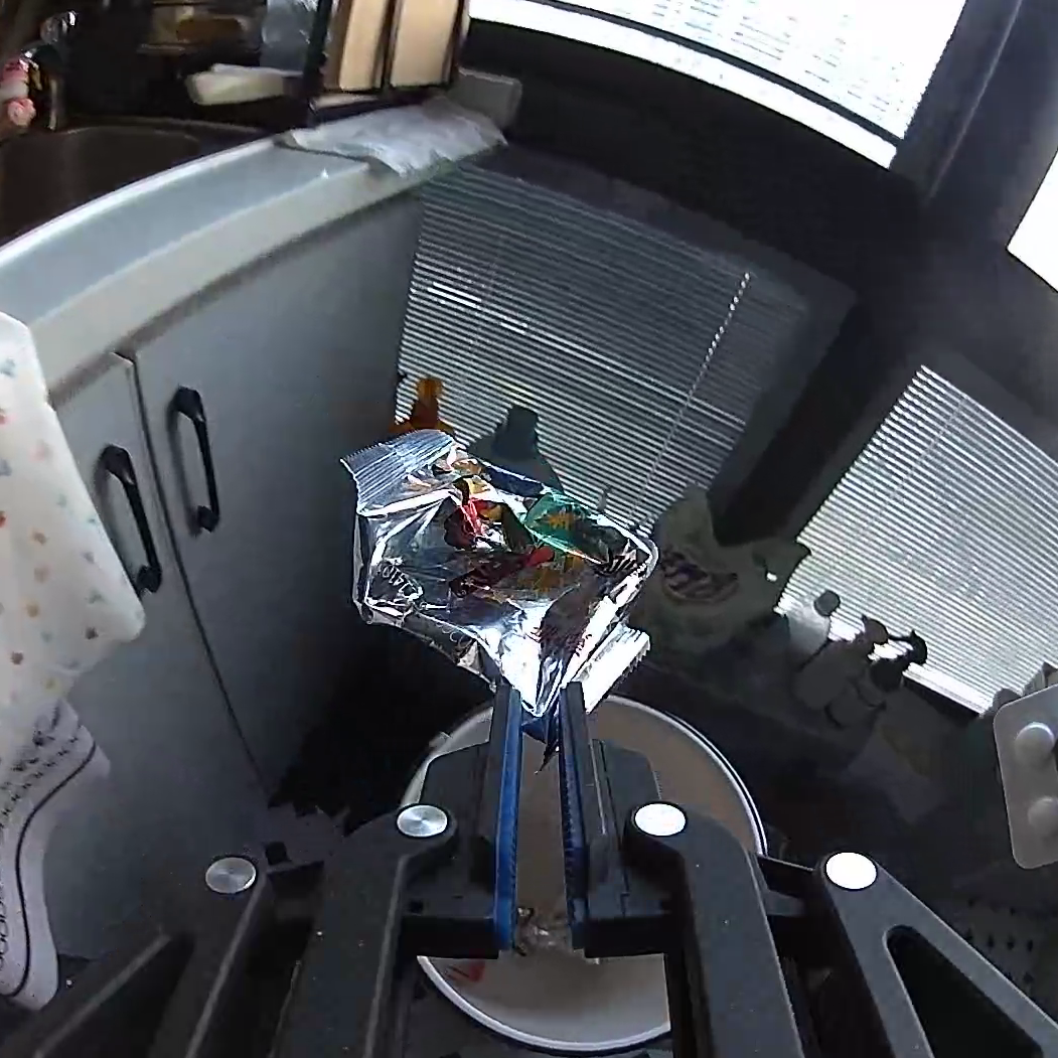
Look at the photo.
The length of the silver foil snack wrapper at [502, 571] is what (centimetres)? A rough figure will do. About 8 centimetres
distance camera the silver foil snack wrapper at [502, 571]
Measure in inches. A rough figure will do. About 6 inches
